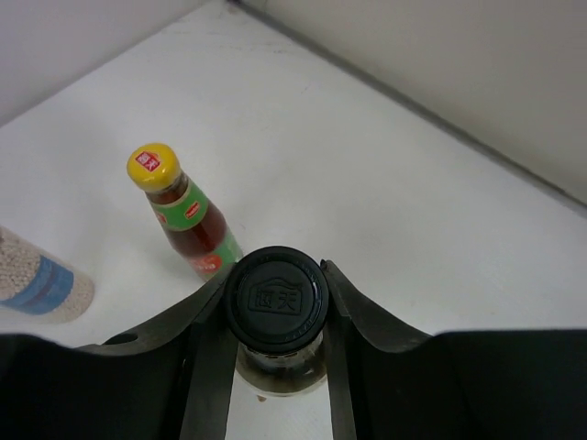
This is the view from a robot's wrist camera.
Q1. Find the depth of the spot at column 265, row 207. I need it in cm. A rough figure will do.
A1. about 43 centimeters

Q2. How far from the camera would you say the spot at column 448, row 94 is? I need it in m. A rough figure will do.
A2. about 0.46 meters

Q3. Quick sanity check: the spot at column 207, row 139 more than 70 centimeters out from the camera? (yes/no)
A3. no

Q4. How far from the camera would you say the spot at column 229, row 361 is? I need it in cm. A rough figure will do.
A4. about 11 centimeters

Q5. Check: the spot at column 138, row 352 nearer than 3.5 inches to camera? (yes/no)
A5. yes

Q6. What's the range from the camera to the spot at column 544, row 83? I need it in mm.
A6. about 367 millimeters

